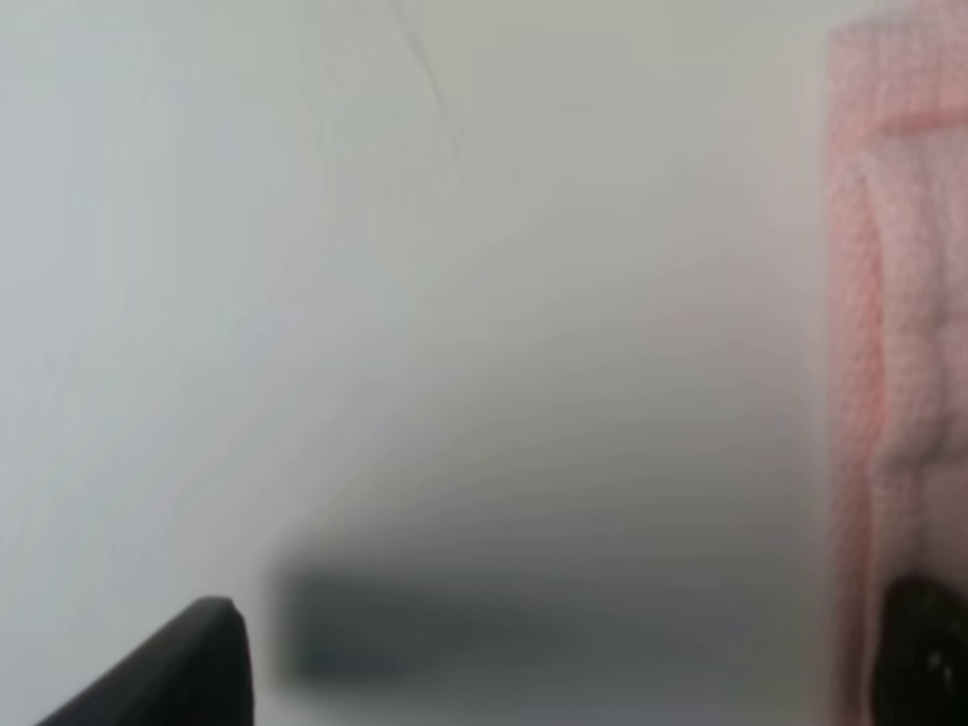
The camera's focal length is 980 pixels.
| distance, fingertips to the pink towel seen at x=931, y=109 | 7.5 centimetres |
